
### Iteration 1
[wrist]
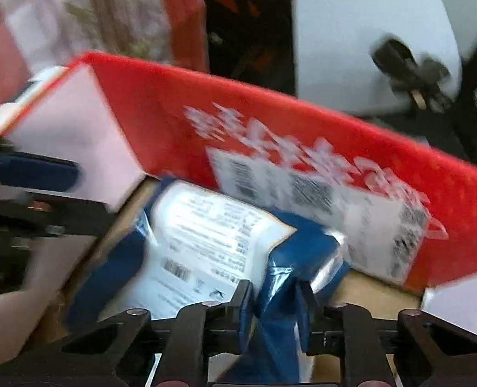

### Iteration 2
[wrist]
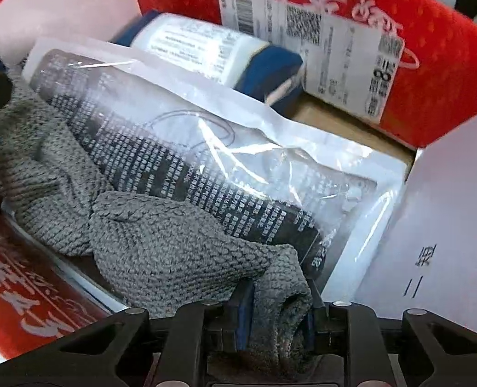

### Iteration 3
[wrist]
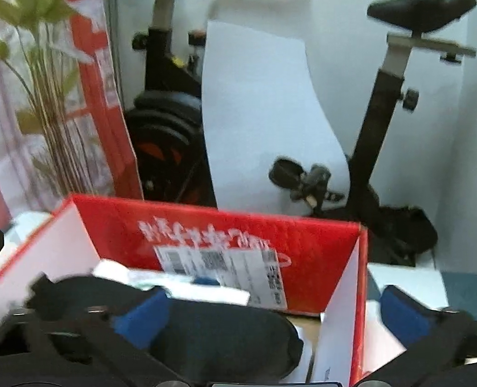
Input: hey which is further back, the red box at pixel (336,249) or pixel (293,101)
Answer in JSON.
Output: {"value": "pixel (293,101)"}
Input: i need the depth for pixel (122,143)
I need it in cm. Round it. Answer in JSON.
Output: {"value_cm": 83}
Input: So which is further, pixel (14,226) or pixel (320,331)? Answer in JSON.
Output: {"value": "pixel (14,226)"}
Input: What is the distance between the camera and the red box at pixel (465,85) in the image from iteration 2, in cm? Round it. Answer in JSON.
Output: {"value_cm": 16}
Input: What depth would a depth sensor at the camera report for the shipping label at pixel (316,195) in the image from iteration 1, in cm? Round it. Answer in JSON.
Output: {"value_cm": 18}
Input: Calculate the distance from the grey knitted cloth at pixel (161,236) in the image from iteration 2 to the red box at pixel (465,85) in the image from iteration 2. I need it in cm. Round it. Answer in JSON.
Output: {"value_cm": 18}
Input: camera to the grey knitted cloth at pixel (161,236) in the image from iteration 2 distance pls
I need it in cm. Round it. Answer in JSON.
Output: {"value_cm": 15}
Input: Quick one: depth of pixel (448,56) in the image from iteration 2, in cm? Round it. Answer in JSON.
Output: {"value_cm": 15}
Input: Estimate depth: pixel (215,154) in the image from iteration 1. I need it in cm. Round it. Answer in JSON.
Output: {"value_cm": 20}
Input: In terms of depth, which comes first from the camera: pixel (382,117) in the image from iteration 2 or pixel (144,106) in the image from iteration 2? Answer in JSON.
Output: {"value": "pixel (144,106) in the image from iteration 2"}
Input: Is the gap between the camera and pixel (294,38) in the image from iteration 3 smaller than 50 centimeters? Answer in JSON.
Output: {"value": false}
